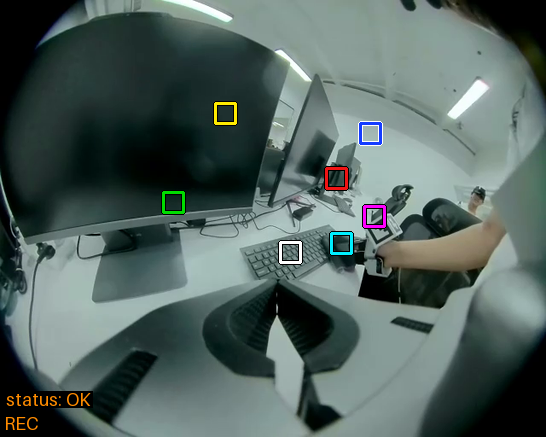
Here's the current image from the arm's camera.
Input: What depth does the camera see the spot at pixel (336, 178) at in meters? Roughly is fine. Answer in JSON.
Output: {"result_m": 0.90}
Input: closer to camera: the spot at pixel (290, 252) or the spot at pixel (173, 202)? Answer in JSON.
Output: {"result": "spot at pixel (173, 202)"}
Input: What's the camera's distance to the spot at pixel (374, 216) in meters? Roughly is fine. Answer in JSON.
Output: {"result_m": 1.02}
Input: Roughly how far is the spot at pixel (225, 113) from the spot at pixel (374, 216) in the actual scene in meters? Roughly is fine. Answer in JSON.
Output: {"result_m": 1.32}
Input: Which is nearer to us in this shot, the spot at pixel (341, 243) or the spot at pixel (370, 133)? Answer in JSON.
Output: {"result": "spot at pixel (341, 243)"}
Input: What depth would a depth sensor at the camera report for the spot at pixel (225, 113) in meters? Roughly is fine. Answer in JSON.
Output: {"result_m": 0.16}
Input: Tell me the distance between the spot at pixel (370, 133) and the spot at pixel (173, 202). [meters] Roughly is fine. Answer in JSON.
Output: {"result_m": 4.37}
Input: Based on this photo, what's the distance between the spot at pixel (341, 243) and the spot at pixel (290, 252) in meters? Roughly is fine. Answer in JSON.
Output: {"result_m": 0.17}
